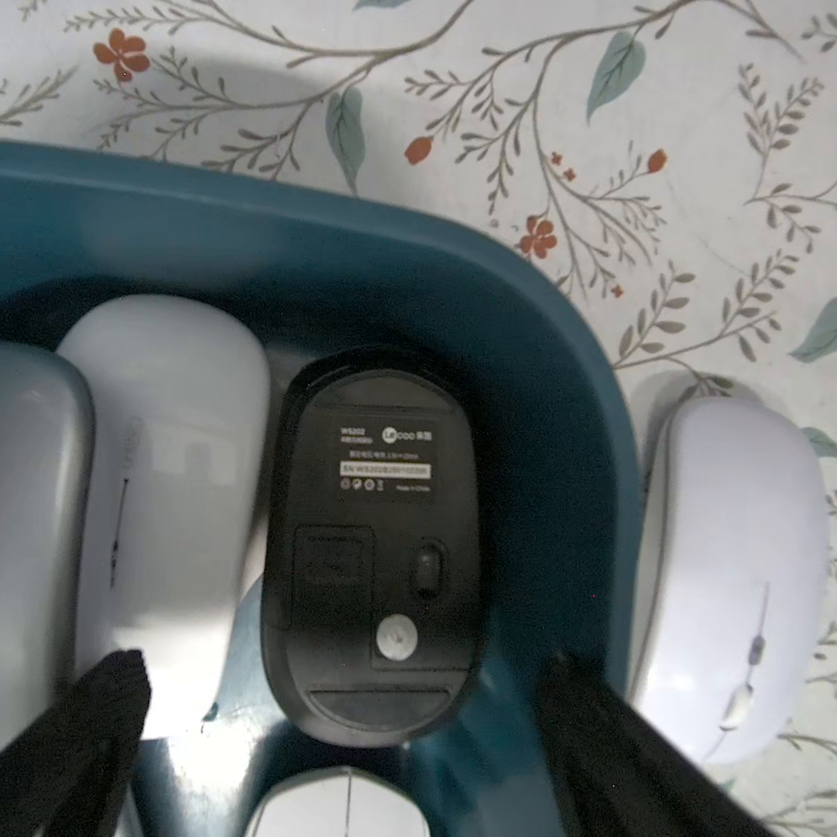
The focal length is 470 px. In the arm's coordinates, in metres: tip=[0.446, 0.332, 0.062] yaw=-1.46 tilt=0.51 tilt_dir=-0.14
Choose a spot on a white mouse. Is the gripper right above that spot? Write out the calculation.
White mouse: pixel (174, 367)
Going straight down, the gripper lands at: (343, 638)
Offset right in the image ≈ -0.041 m
Offset up in the image ≈ 0.061 m
Image right, in the arm's axes = (cos(yaw), sin(yaw)) = (cos(-1.46), sin(-1.46)) = (0.111, -0.994)
Image up, in the arm's axes = (-sin(yaw), cos(yaw)) = (0.994, 0.111)
Move = offset right × image right + offset up × image up = -0.041 × (0.111, -0.994) + 0.061 × (0.994, 0.111) = (0.056, 0.048) m
Goal = tip + move = (0.446, 0.332) + (0.056, 0.048) = (0.502, 0.380) m
Length of the move = √(0.056² + 0.048²) = 0.074 m
Lined up (within 0.02 m)? 0.074 ≥ 0.02, so no
